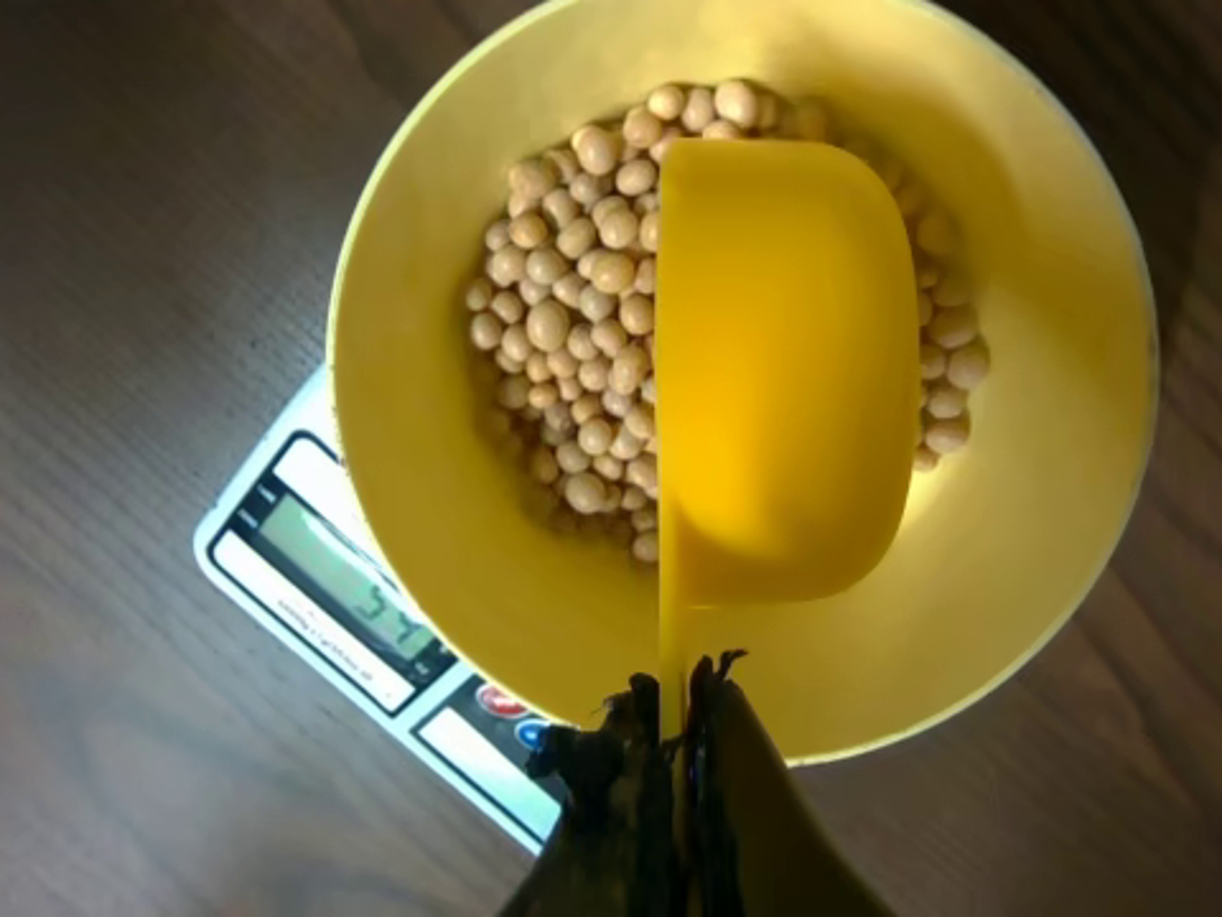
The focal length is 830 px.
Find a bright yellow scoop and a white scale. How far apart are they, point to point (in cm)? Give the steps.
Bright yellow scoop: pixel (790, 431), depth ≈ 9.1 cm
White scale: pixel (286, 548), depth ≈ 21.1 cm
Offset across the image ≈ 11.3 cm
Depth offset = 21.1 - 9.1 = 12.0 cm
Distance = √(offset across the image² + depth offset²) = √(11.3² + 12.0²) = 16.5 cm
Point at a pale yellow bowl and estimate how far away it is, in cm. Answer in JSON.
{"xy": [874, 661], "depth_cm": 14.3}
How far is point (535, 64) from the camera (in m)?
0.113
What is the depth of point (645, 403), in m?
0.153
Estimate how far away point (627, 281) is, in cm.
14.1
